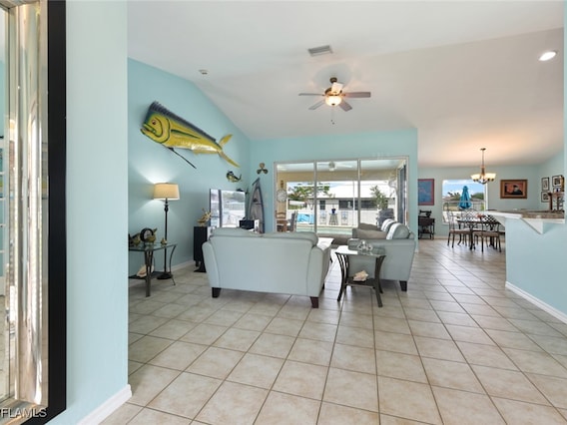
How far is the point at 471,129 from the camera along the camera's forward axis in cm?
581

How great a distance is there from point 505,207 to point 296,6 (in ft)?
31.8

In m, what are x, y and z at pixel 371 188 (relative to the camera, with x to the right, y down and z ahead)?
(2.40, -0.66, 6.83)

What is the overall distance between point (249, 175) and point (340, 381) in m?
6.34

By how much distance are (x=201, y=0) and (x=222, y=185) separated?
149 inches

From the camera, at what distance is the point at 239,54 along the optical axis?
373cm

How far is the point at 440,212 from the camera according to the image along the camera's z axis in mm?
8873

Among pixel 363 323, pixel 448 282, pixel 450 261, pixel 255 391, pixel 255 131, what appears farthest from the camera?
pixel 255 131

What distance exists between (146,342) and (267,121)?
5420 millimetres

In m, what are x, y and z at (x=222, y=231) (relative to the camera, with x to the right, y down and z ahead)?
(-0.72, 0.23, 3.13)

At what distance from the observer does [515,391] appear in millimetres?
1511

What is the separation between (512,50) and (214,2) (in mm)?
4147

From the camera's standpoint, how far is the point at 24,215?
1.16 metres

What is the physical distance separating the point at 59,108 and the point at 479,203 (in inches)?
424

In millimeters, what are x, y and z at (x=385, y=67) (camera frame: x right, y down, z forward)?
(1744, -2459, 4282)

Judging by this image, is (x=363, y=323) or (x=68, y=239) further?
(x=363, y=323)

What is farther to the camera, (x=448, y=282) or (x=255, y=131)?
(x=255, y=131)

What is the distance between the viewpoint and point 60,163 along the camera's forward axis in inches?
48.1

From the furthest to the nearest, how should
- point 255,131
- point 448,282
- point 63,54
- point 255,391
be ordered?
point 255,131 → point 448,282 → point 255,391 → point 63,54

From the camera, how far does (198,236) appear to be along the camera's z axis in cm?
475

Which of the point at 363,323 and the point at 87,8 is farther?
the point at 363,323

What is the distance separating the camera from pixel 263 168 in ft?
23.9

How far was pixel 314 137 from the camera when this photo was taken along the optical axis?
7.02 m
